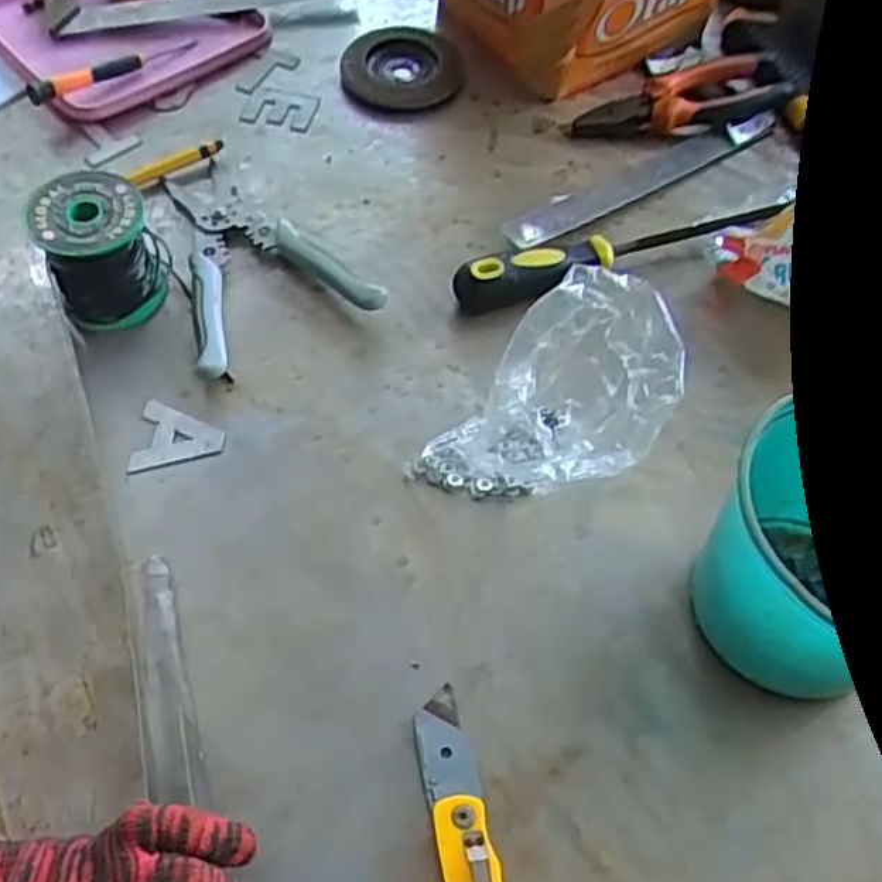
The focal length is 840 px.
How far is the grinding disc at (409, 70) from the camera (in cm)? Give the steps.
Opposite edges: (339, 71), (464, 71)
Actual span across the view ~ 9.9 cm
Apparent span = 464 - 339 = 125 px
Depth = focal length * actual span / apparent span = 840 * 9.9 / 125 = 66.5 cm
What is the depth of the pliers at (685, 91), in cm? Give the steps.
Opposite edges: (568, 135), (784, 74)
Actual span across the view ~ 16.8 cm
Apparent span = sqrt((784 - 568)**2 + (135 - 74)**2) = 224 px
Depth = focal length * actual span / apparent span = 840 * 16.8 / 224 = 63.0 cm
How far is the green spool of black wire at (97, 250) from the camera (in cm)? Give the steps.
Opposite edges: (70, 172), (129, 328)
Actual span across the view ~ 10.5 cm
Apparent span = sqrt((129 - 70)**2 + (328 - 172)**2) = 167 px
Depth = focal length * actual span / apparent span = 840 * 10.5 / 167 = 52.8 cm
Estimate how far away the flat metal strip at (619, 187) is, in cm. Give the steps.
Opposite edges: (508, 240), (771, 124)
Actual span across the view ~ 21.0 cm
Apparent span = sqrt((771 - 508)**2 + (240 - 124)**2) = 287 px
Depth = focal length * actual span / apparent span = 840 * 21.0 / 287 = 61.5 cm
